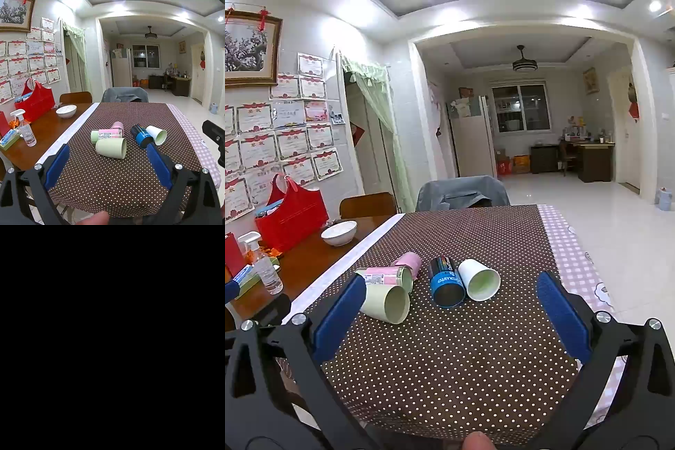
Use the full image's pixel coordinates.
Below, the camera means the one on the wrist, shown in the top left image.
| depth offset the pink-and-green labelled cup near (107, 134) relative to the dotted brown tablecloth near (115, 173) | 11.8 cm. |
| Euclidean the white cup near (157, 135)–the dotted brown tablecloth near (115, 173) | 21.9 cm. |
| the pale green cup near (111, 148) depth estimate | 34.9 cm. |
| camera range to the blue-and-black cup near (141, 136) | 40.3 cm. |
| the point at (141, 47) distance from viewpoint | 428.2 cm. |
